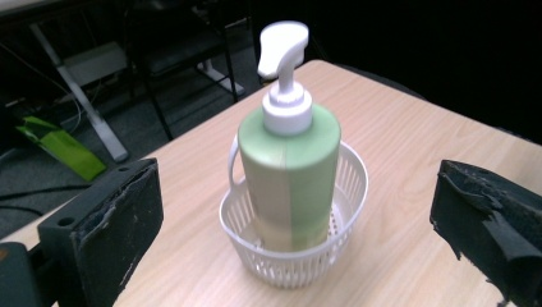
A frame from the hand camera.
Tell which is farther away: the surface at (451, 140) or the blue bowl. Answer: I can't answer that: there isn't a blue bowl in the photo.
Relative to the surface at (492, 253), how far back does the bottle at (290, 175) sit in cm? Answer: About 14.1 cm.
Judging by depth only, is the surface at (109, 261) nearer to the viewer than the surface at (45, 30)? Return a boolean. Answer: True
